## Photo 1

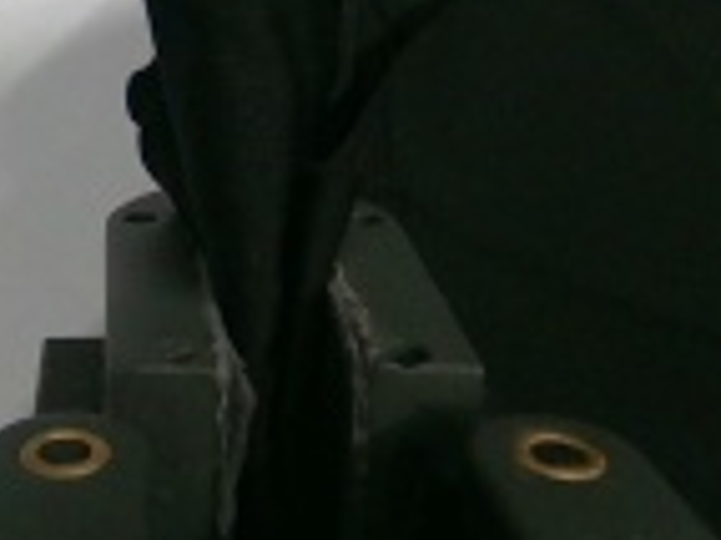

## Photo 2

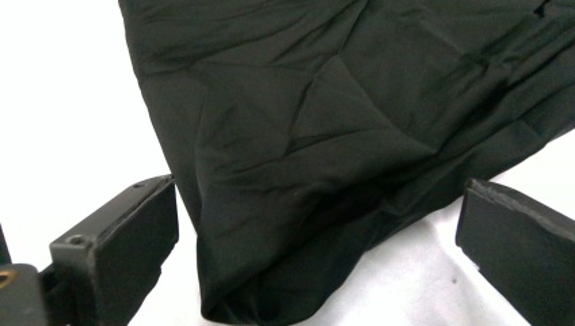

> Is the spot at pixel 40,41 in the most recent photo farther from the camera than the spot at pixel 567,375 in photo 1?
yes
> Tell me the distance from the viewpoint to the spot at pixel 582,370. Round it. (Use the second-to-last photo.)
approximately 14cm
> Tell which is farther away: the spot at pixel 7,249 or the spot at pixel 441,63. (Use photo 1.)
the spot at pixel 441,63
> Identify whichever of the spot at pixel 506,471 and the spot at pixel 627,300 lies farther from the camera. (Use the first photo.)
the spot at pixel 627,300
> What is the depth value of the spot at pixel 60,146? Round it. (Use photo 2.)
approximately 14cm
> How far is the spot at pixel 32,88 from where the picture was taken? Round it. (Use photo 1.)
approximately 13cm
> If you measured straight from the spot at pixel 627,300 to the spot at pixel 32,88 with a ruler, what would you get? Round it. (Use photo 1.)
approximately 8cm
